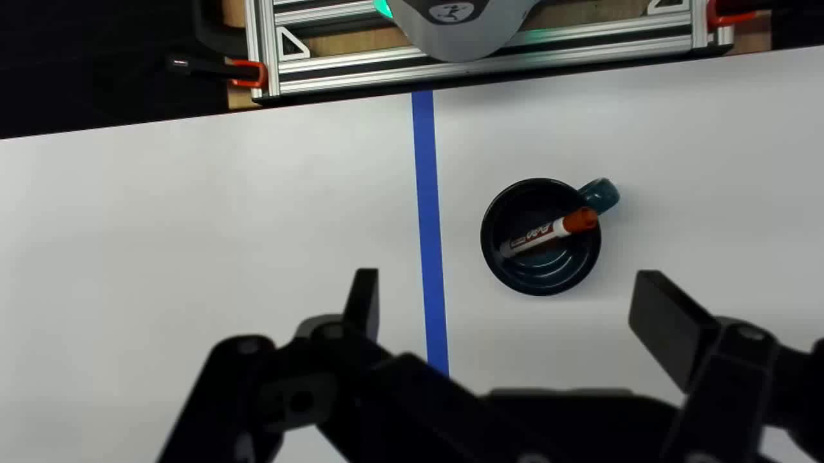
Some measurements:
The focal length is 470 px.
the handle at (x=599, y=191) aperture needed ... 2.9 centimeters
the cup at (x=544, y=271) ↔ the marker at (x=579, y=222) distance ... 7.2 centimeters
